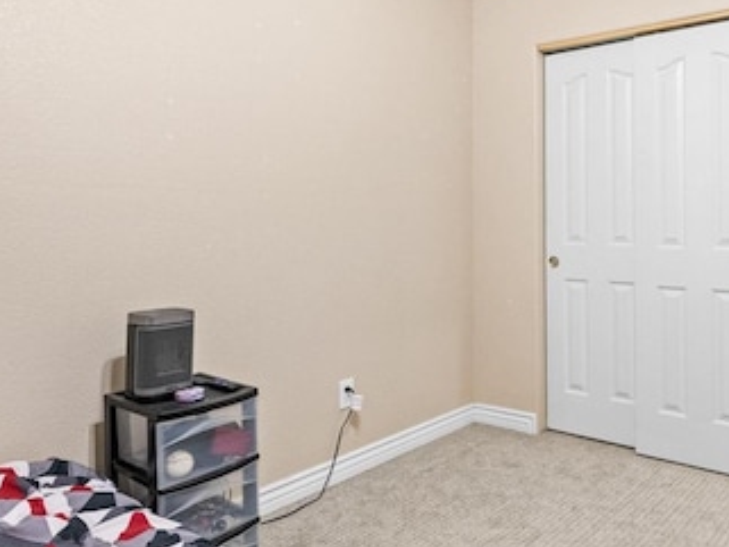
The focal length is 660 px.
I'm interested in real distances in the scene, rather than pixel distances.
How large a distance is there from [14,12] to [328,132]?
1.19 meters

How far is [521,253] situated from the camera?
3.46m

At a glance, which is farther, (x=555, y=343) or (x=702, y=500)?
(x=555, y=343)

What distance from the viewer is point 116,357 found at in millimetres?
2302

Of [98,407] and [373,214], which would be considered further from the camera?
[373,214]

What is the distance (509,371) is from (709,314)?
3.66 ft

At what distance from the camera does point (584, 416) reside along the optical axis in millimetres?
3337

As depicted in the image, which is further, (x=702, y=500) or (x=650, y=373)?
(x=650, y=373)

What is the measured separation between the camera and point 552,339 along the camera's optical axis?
344cm

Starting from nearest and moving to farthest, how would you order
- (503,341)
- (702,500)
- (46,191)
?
(46,191) → (702,500) → (503,341)

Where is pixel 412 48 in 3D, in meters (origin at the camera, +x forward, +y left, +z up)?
(3.18, -0.25, 1.12)

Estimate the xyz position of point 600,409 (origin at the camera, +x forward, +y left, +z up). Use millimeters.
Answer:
(3270, -1202, -683)

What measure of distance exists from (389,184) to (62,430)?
162 centimetres

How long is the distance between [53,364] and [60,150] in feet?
2.08

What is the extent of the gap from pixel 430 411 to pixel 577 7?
7.17 feet

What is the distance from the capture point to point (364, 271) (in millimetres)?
3050

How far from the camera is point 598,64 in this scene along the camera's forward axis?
122 inches

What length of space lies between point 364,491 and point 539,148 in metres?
1.86

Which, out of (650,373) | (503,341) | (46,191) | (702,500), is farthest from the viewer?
(503,341)

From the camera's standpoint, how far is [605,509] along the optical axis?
2.55 m

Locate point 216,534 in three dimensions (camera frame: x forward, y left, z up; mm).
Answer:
(2175, 416, -768)

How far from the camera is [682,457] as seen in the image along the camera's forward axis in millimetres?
2933

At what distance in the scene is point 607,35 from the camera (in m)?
3.00
